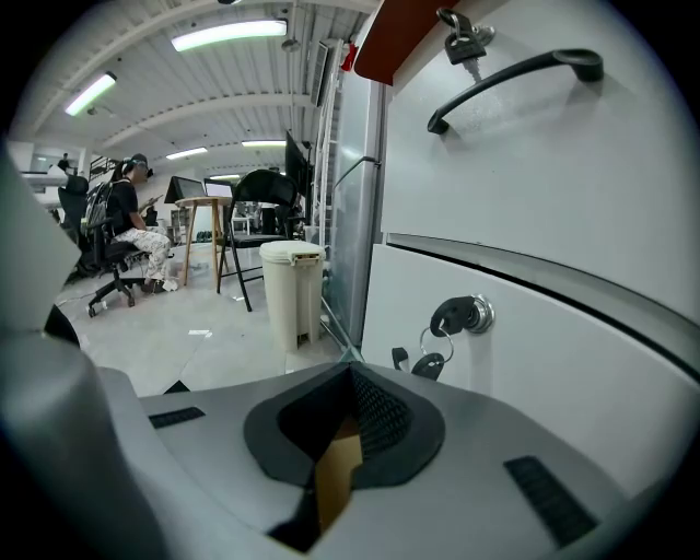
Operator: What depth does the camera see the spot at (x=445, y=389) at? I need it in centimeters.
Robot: 6.6 cm.
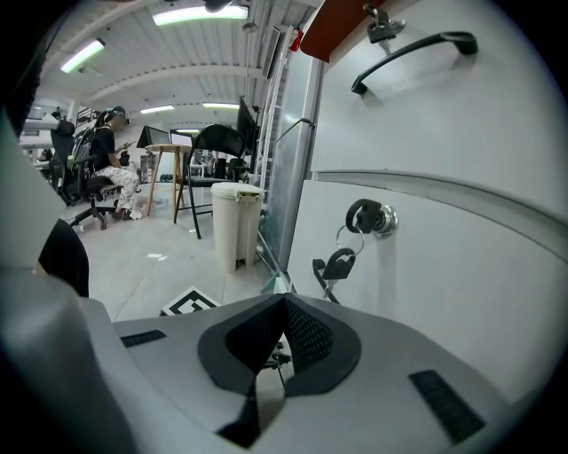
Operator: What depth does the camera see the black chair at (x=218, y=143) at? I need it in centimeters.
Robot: 79.0 cm.
